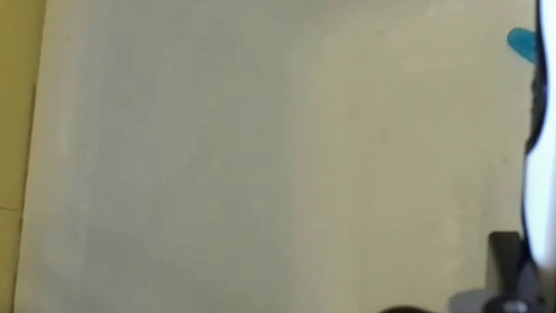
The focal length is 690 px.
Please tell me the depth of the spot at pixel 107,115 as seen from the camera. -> 0.338 m.
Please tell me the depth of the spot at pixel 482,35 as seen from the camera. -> 0.397 m.
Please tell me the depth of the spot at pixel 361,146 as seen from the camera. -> 0.420 m.
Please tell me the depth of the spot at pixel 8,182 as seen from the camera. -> 0.317 m.
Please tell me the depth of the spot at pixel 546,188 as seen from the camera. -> 0.140 m.
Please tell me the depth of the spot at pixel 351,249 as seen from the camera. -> 0.403 m.
